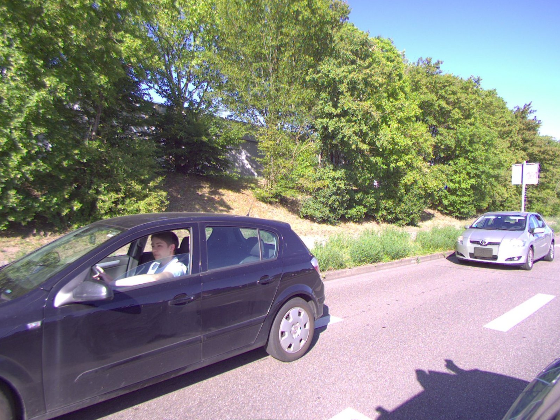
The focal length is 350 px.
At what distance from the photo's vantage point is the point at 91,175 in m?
10.4

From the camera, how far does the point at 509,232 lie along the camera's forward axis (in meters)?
9.44

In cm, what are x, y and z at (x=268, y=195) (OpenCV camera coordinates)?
(-51, -64, 1561)

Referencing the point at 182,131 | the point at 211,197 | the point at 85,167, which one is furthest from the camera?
the point at 211,197

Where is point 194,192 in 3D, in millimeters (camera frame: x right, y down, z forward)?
(-3478, -685, 13928)

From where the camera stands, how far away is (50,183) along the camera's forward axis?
344 inches

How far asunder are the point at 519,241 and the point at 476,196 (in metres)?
18.2

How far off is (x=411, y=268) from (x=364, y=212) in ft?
33.9

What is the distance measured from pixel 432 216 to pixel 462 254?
1461 cm

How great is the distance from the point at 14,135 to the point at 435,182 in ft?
60.6

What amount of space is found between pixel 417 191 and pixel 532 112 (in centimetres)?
2599

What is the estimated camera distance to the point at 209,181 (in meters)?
15.7

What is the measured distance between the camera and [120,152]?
989cm

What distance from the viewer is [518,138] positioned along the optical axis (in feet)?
106

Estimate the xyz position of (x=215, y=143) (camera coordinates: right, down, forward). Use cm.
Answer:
(-256, -251, 1353)

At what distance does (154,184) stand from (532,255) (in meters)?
11.0

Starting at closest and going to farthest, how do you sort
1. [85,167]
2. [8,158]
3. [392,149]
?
[8,158] < [85,167] < [392,149]

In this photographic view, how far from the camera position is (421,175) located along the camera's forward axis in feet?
61.1

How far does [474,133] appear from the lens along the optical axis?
23579mm

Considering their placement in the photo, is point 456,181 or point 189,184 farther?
point 456,181

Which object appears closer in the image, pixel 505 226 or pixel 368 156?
pixel 505 226

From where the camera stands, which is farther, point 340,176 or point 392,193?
point 392,193

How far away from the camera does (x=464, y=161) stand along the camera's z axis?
79.0 feet
